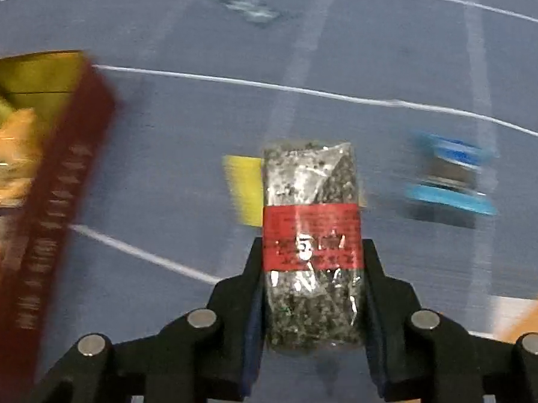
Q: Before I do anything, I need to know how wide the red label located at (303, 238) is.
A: It measures about 1.8 centimetres.
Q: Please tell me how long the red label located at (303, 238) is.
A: Estimated 2.6 centimetres.
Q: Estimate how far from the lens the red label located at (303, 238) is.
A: About 9.6 centimetres from the camera.
